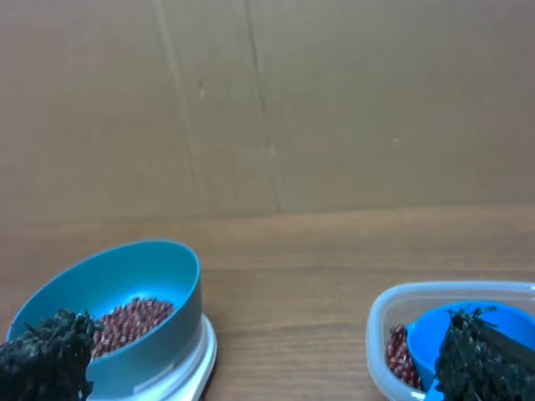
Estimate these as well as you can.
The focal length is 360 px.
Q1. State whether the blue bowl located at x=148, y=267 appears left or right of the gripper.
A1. left

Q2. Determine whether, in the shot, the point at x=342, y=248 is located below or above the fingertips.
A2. above

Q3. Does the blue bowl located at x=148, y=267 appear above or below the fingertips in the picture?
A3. above

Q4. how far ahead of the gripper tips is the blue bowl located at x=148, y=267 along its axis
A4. 26.1 centimeters

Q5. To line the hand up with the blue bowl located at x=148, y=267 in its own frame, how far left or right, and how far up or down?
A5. 13.8 centimeters to the left and 16.6 centimeters down

